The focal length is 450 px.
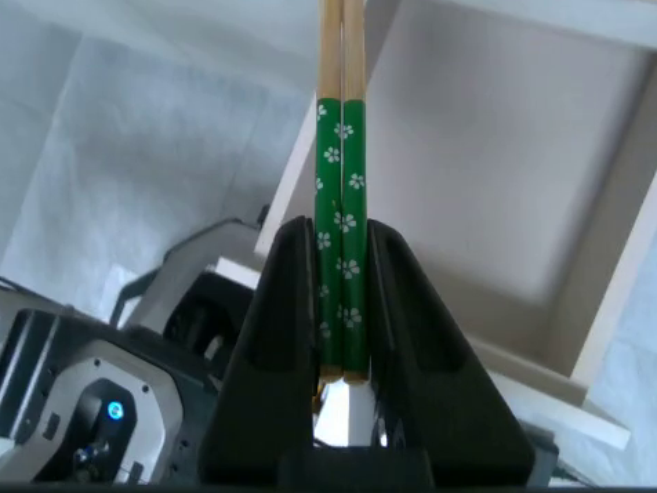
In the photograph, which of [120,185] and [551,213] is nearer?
[551,213]

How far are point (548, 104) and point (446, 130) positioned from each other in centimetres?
12.4

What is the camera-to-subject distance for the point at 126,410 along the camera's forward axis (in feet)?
1.221

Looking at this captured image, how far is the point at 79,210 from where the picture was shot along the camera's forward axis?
1.145 metres

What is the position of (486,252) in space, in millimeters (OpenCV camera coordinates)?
(201, 7, 589)

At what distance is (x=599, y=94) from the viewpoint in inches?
22.07

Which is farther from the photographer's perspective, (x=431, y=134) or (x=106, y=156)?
(x=106, y=156)

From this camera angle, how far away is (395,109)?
0.611 m

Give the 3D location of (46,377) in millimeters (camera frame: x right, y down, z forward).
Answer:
(-252, 117, 388)

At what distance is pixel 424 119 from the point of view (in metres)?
0.604

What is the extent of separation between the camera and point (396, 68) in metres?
0.609

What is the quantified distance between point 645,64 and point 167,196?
93.2 centimetres

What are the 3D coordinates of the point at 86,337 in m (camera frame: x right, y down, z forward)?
(-0.218, 0.082, 0.393)

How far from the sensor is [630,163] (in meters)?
0.505

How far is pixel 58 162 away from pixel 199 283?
66.9 cm

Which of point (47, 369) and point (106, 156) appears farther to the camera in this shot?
point (106, 156)

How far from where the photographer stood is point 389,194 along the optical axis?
2.012 ft

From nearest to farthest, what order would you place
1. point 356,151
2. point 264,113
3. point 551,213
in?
point 356,151 < point 551,213 < point 264,113

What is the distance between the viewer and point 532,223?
1.897ft

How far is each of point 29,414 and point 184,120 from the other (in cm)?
81.9

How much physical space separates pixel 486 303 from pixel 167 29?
0.700 meters

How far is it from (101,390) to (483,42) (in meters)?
0.590

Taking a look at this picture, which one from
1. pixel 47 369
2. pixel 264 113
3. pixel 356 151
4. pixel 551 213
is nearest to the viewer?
pixel 356 151
